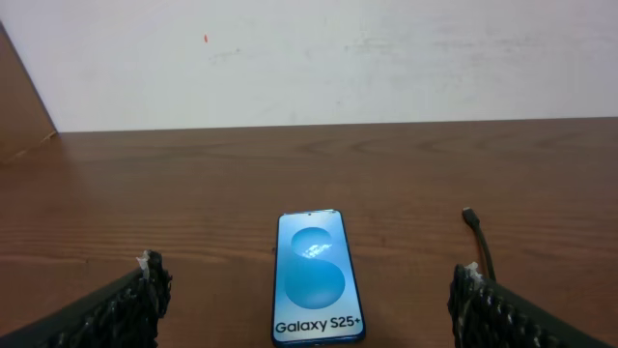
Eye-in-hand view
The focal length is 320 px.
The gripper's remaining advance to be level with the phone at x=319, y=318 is 107 mm.
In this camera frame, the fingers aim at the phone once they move down.
